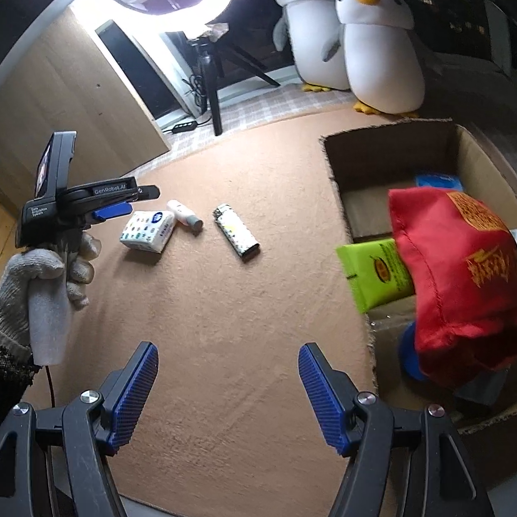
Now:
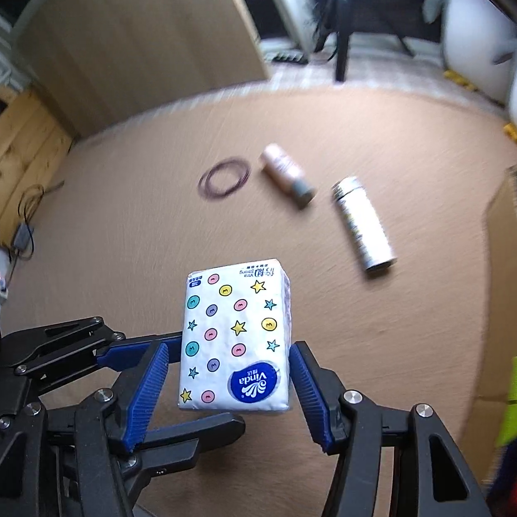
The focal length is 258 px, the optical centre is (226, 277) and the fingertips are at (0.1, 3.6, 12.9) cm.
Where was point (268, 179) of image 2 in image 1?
[173, 225]
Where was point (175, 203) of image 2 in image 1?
[107, 265]
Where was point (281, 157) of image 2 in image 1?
[178, 206]
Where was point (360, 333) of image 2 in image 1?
[247, 299]
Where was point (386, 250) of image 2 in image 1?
[251, 239]
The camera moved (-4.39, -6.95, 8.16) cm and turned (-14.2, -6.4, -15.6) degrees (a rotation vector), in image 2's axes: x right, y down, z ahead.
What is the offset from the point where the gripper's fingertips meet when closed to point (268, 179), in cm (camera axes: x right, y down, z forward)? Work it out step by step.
Same point in image 1: (173, 225)
Lens distortion: too large to triangulate
Estimated depth ≈ 23.8 cm
Right of the camera ≈ 4.2 cm
Down from the camera ≈ -9.6 cm
From the fingertips = (right, down, depth) - fingertips = (4.2, -9.6, 23.8) - (0.1, 3.6, 12.9) = (4.1, -13.2, 10.9) cm
Is that point where the fingertips would close? no
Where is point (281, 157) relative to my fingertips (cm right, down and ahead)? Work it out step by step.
Same point in image 1: (178, 206)
Lens distortion: too large to triangulate
Estimated depth ≈ 22.2 cm
Right of the camera ≈ 5.3 cm
Down from the camera ≈ -11.4 cm
From the fingertips = (right, down, depth) - fingertips = (5.3, -11.4, 22.2) - (0.1, 3.6, 12.9) = (5.2, -15.0, 9.3) cm
Is that point where the fingertips would close? no
